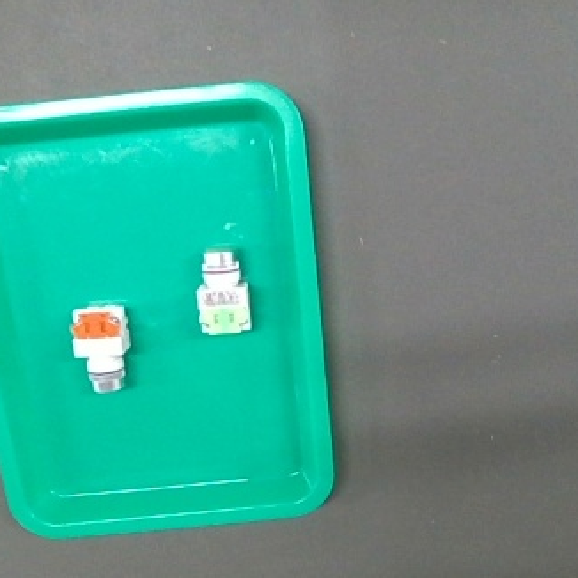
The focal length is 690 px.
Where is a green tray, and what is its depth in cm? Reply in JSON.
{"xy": [77, 201], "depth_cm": 51.3}
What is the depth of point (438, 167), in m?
0.513
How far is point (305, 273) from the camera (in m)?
0.503
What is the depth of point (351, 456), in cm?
57.5
